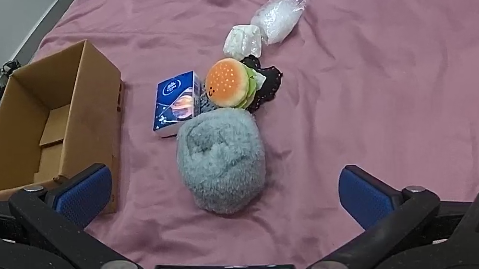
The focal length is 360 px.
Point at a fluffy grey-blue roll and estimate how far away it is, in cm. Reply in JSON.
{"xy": [221, 159], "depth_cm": 29.7}
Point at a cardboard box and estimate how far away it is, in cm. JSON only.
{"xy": [56, 124], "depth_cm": 50.5}
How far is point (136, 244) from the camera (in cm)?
33.4
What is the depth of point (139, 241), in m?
0.34
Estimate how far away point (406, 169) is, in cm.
29.9
